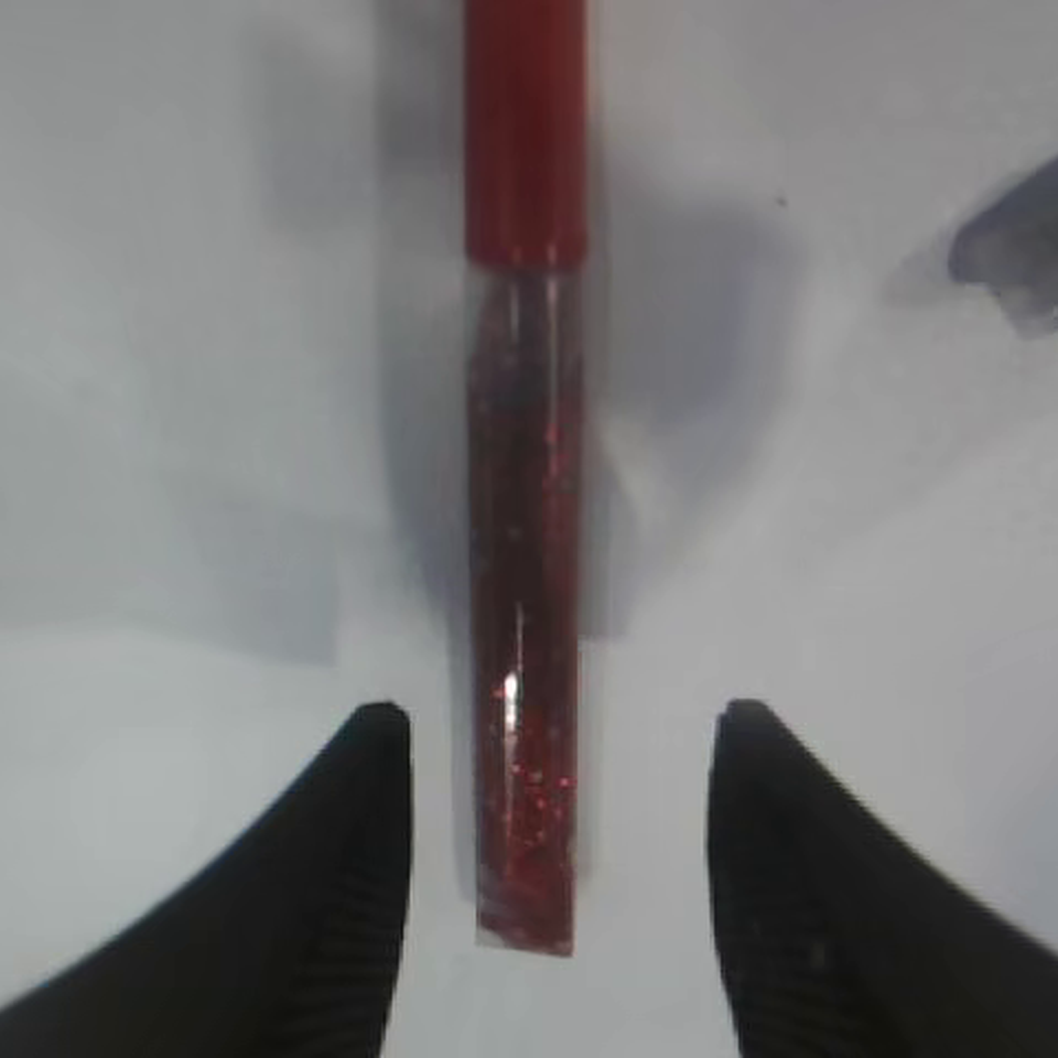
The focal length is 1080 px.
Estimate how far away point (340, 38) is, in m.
0.12
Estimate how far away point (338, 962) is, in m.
0.09
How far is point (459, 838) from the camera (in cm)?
15.8
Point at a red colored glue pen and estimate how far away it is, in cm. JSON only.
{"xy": [525, 49], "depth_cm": 11.1}
